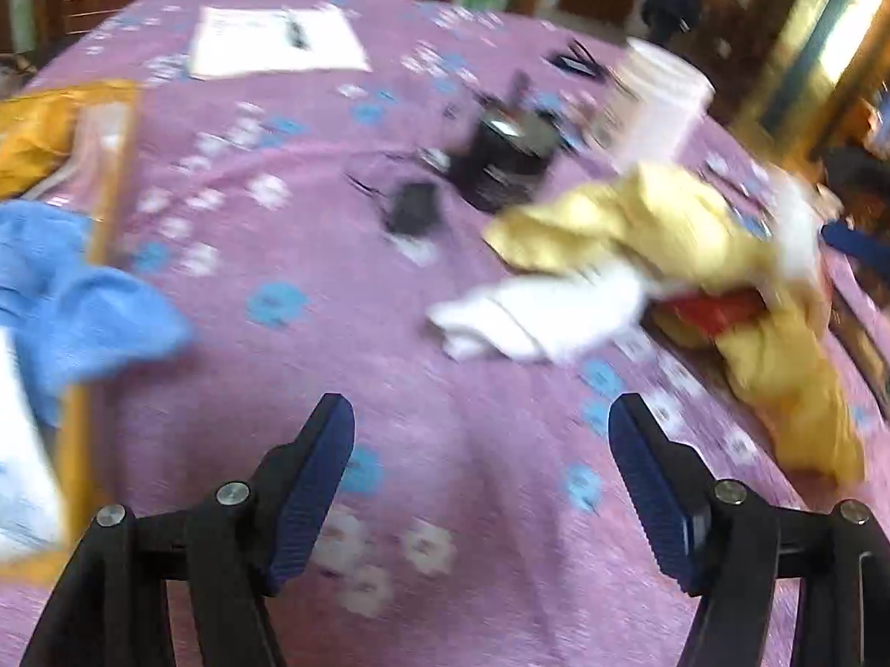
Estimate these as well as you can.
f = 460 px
Suppose a fan blew on the blue cloth @ column 89, row 313 from the side that faces the centre of the picture. Which way would it get pushed, left or right? -> left
With col = 1 - int(2 * x / width), which index would the blue cloth @ column 89, row 313 get, column 1 or column 0? -> column 1
